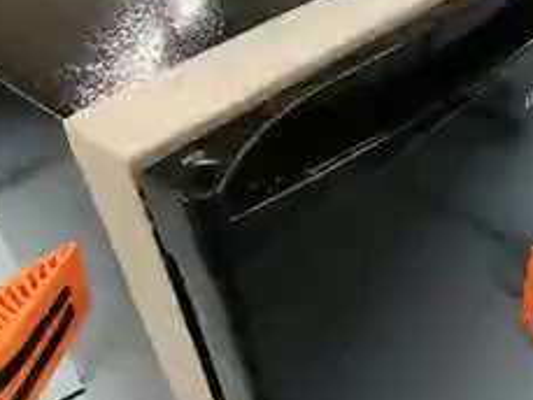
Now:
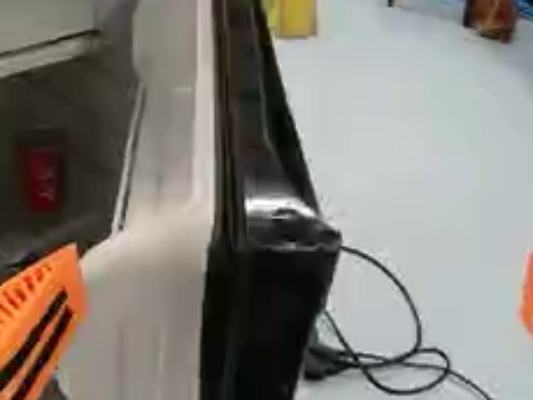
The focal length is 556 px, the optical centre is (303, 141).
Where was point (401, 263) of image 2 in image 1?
out of view
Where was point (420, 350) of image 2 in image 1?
out of view
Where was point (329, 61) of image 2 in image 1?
out of view
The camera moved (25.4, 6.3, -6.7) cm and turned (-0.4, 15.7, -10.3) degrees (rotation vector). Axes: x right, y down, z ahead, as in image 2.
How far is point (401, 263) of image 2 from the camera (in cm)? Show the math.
In image 1: out of view, so can't triangulate
Estimated depth ~ 138.2 cm
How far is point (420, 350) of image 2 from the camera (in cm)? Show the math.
In image 1: out of view, so can't triangulate
Estimated depth ~ 116.3 cm
